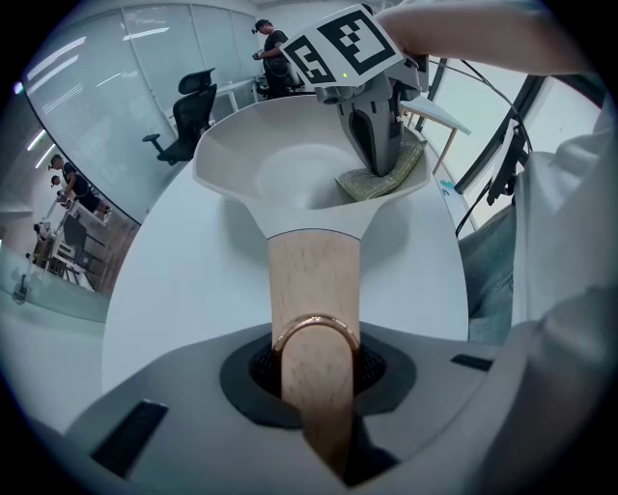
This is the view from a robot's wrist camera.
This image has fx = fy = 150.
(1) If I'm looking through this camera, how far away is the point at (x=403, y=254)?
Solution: 18.2 centimetres
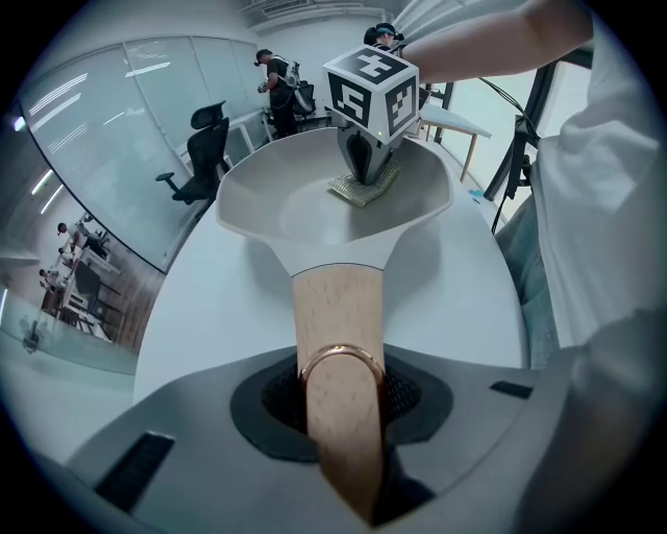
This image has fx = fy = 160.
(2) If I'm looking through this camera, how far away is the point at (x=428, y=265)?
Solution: 19.8 centimetres
